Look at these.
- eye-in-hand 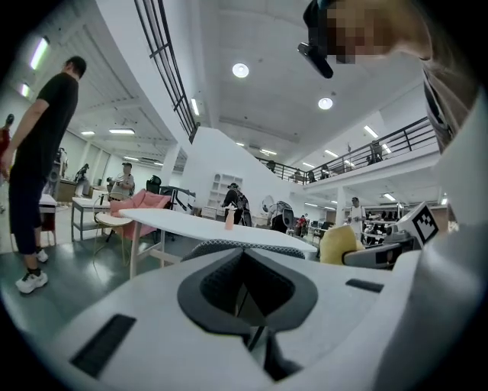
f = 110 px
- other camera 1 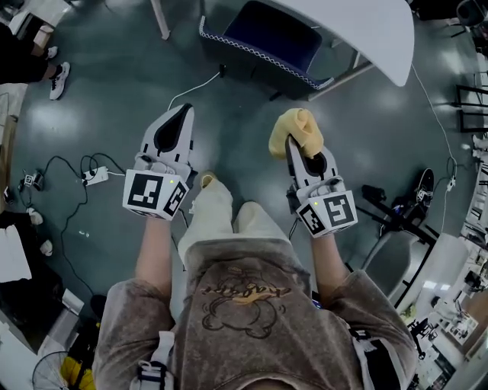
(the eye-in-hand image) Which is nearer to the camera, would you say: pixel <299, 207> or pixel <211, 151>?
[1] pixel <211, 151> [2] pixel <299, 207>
1
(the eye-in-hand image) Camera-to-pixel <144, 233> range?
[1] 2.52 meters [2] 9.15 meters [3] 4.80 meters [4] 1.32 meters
4
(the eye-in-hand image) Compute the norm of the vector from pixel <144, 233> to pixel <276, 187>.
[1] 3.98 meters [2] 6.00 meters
1
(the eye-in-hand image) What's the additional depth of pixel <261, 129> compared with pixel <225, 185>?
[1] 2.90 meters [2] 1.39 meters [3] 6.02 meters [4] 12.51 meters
1
